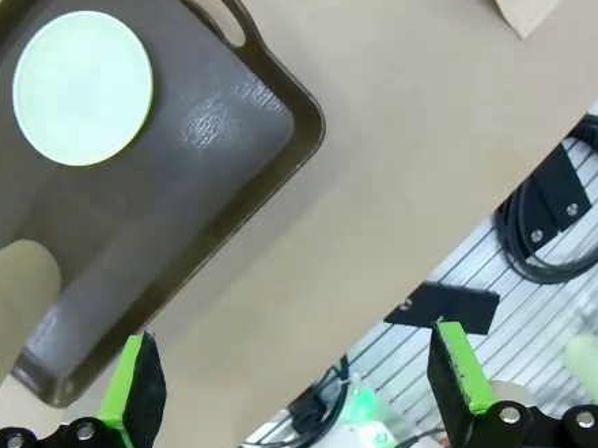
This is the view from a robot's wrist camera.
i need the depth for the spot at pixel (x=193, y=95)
390 millimeters
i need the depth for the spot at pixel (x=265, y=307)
445 millimeters
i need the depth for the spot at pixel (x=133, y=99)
337 millimeters
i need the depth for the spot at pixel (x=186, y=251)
419 millimeters
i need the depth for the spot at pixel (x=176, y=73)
384 millimeters
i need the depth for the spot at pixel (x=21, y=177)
394 millimeters
